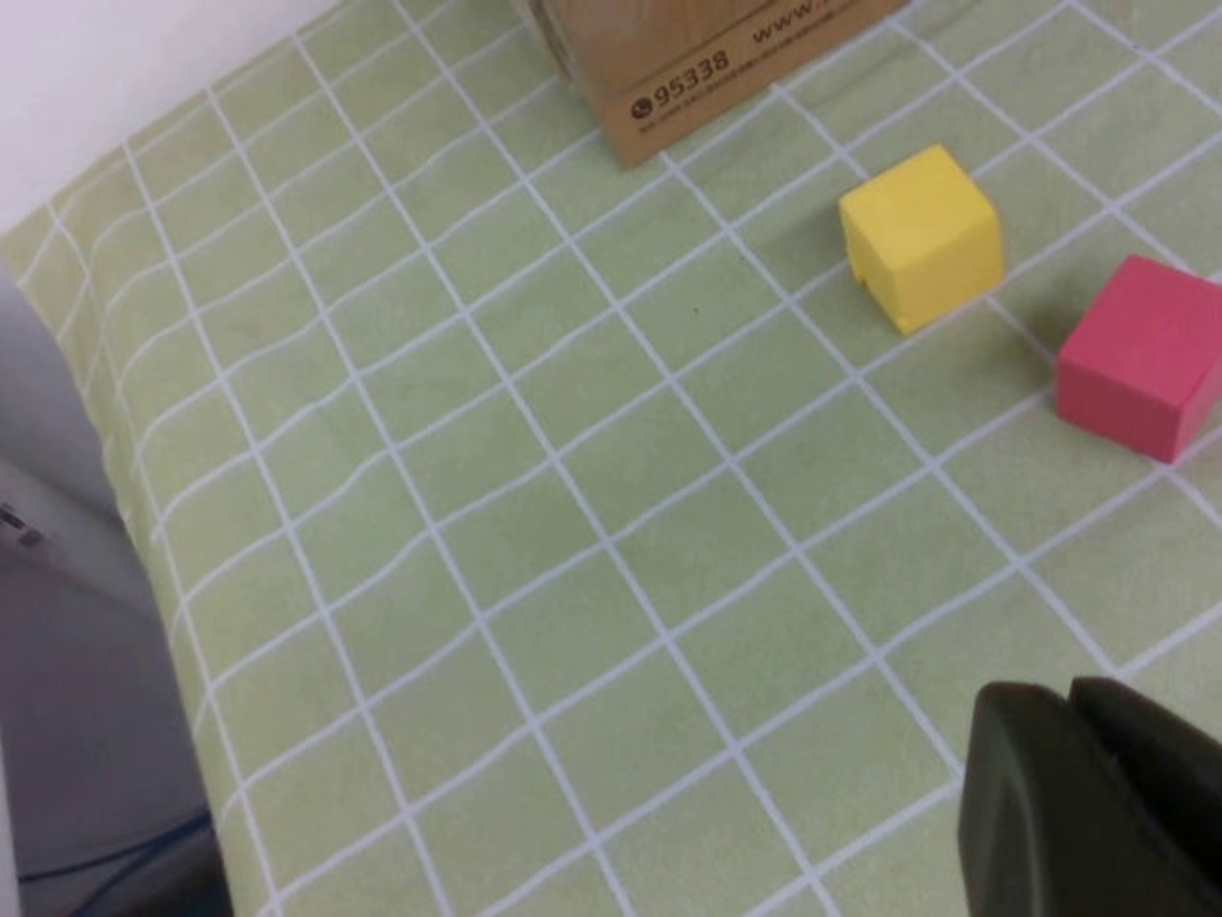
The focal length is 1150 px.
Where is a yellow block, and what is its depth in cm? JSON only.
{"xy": [923, 235], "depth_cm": 34.2}
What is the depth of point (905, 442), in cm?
35.1
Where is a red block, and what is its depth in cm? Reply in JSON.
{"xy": [1142, 356], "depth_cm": 30.4}
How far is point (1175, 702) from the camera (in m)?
0.294
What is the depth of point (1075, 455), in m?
0.332
